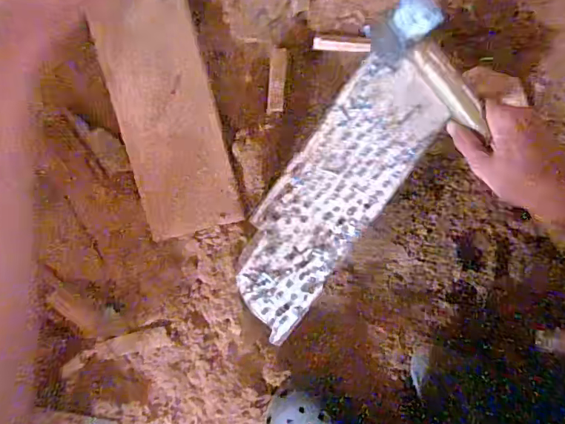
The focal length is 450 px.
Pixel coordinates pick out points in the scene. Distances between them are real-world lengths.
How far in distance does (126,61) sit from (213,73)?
3.99 inches

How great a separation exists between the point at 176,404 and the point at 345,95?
45.4cm

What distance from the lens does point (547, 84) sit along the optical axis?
53.1 cm

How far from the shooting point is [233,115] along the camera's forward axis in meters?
0.537

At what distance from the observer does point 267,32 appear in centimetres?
52.8

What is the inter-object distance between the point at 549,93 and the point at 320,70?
27.0 centimetres

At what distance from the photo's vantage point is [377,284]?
58.7cm

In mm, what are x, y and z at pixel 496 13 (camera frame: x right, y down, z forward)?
(245, -227, 518)

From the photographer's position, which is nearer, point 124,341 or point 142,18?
point 142,18

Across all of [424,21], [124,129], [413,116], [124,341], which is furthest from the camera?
[124,341]

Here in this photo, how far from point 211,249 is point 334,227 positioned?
0.155m

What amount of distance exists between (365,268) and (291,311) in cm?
12.9

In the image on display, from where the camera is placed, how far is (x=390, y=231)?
0.588 metres

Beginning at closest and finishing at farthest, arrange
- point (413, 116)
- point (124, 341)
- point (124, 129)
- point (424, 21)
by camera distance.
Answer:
point (424, 21)
point (413, 116)
point (124, 129)
point (124, 341)

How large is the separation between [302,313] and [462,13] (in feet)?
1.283

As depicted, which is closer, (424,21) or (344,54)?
(424,21)

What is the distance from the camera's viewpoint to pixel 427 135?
0.492 meters

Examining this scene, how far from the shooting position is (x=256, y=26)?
20.82 inches

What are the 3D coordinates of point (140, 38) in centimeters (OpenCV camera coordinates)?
(-16.6, -20.3, 53.0)

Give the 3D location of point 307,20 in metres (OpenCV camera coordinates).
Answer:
(0.029, -0.225, 0.531)

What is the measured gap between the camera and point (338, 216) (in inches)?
19.86

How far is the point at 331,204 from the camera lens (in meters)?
0.503

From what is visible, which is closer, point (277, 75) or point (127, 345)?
point (277, 75)
